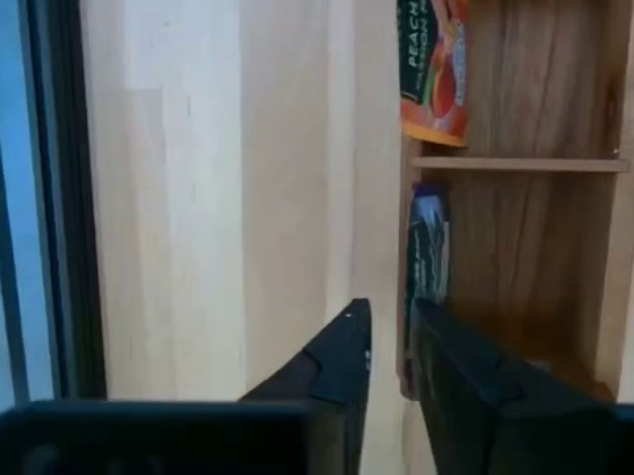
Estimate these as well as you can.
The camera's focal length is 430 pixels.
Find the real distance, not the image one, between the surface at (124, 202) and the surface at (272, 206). Somewhere around 91 mm.
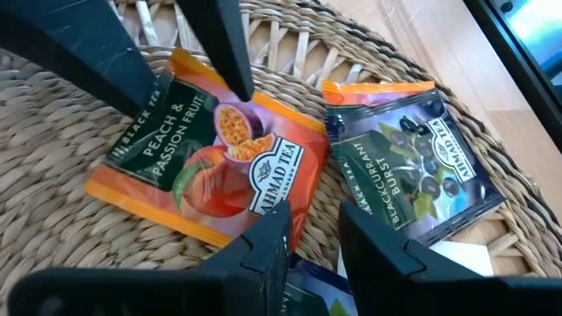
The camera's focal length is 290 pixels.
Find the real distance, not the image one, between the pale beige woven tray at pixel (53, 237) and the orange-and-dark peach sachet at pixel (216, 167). Somewhere around 53 mm.
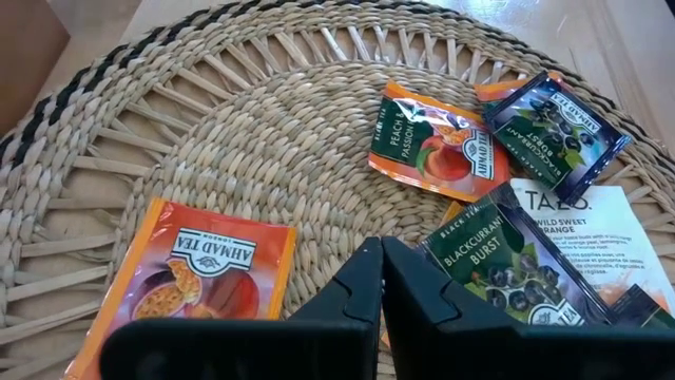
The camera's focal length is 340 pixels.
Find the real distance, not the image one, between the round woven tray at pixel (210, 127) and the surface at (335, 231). Somewhere around 83 mm.
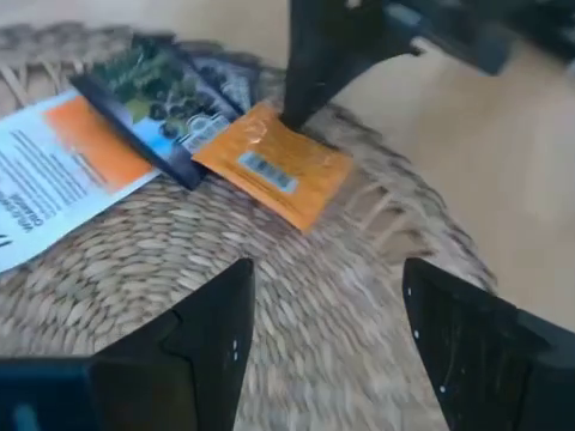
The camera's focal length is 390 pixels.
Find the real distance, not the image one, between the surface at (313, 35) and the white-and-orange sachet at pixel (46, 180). Somewhere around 144 mm.
